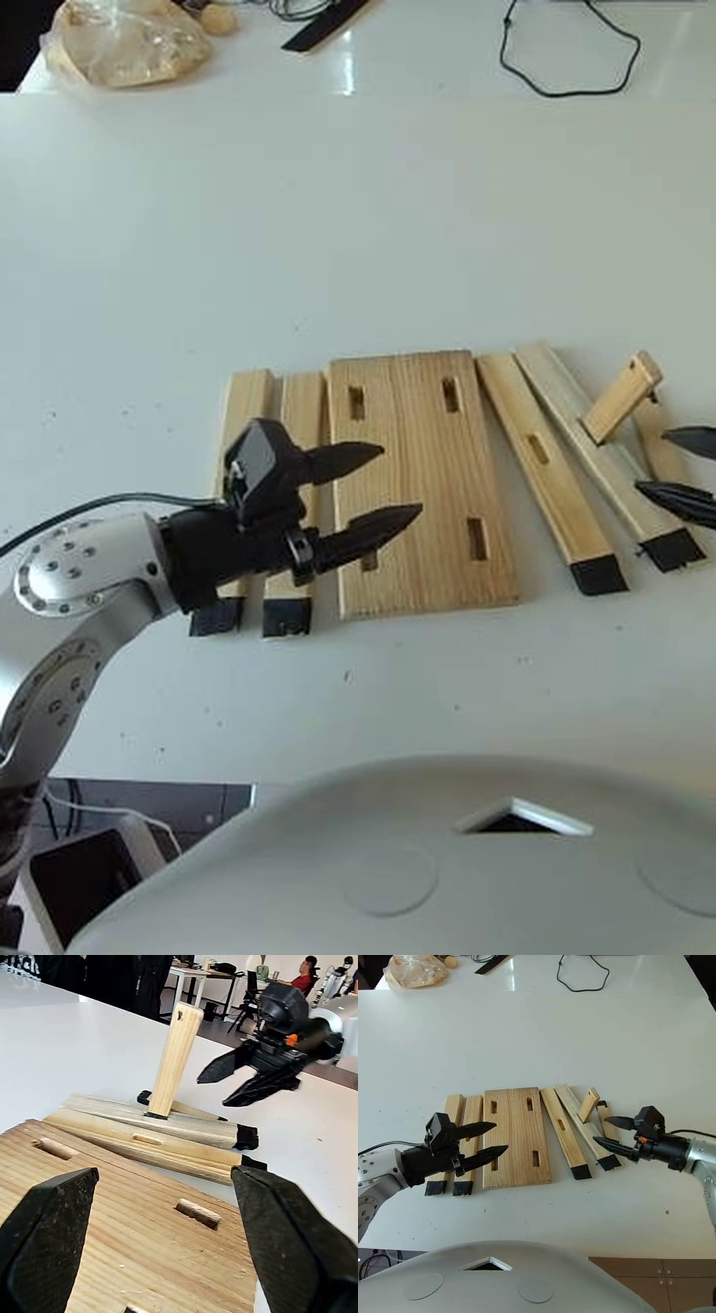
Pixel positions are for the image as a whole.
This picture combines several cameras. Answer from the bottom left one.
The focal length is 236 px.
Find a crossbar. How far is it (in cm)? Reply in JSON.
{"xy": [174, 1061], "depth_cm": 25.0}
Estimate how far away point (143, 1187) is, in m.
0.20
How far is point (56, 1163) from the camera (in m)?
0.20
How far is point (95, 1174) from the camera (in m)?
0.10
